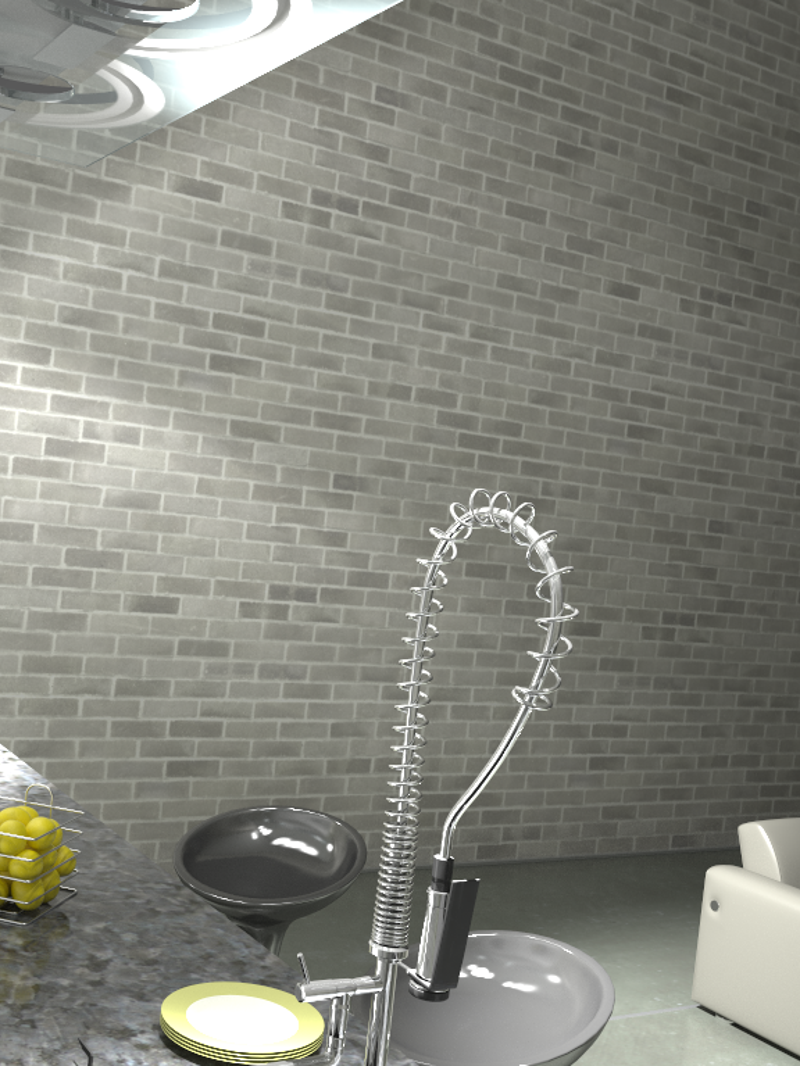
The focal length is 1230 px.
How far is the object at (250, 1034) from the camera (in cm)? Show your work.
Edges: (161, 1029), (323, 1029)
Physical span: about 21.4 cm
Span in pixels = 323 - 161 = 162 px
Depth = focal length * physical span / span in pixels = 1230 * 21.4 / 162 = 162.5 cm
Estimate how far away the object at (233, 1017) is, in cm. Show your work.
Edges: (160, 1023), (324, 1024)
Physical span: about 21.7 cm
Span in pixels = sqrt((324 - 160)^2 + (1024 - 1023)^2) = 164 px
Depth = focal length * physical span / span in pixels = 1230 * 21.7 / 164 = 162.8 cm
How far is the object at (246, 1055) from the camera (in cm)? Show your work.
Edges: (161, 1032), (320, 1045)
Physical span: about 21.1 cm
Span in pixels = sqrt((320 - 161)^2 + (1045 - 1032)^2) = 160 px
Depth = focal length * physical span / span in pixels = 1230 * 21.1 / 160 = 162.2 cm
